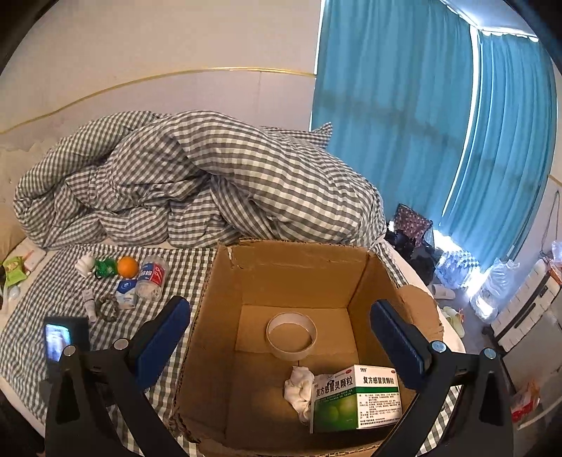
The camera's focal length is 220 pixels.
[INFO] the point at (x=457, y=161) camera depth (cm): 147.1
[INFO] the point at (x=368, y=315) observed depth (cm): 31.8
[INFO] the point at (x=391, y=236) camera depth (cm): 163.2
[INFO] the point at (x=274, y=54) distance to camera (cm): 94.5
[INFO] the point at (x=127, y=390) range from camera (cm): 4.2
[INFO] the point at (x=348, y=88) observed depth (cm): 113.6
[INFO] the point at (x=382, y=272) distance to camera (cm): 29.6
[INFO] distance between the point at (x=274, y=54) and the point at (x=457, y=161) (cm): 184.0
